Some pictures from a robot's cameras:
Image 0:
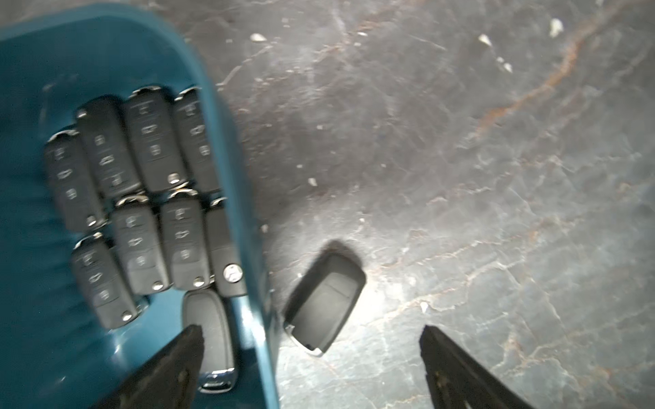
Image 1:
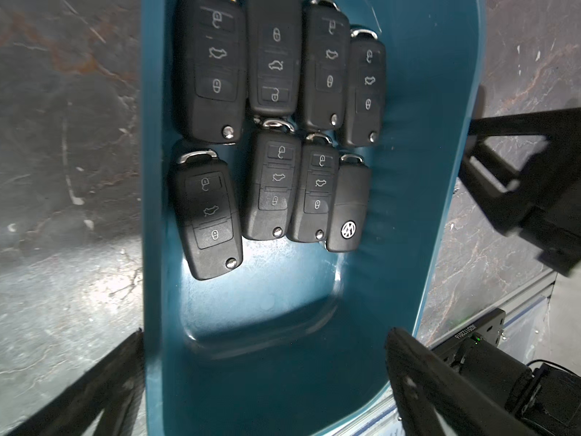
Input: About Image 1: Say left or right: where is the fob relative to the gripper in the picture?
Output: left
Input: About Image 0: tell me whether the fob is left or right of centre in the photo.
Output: left
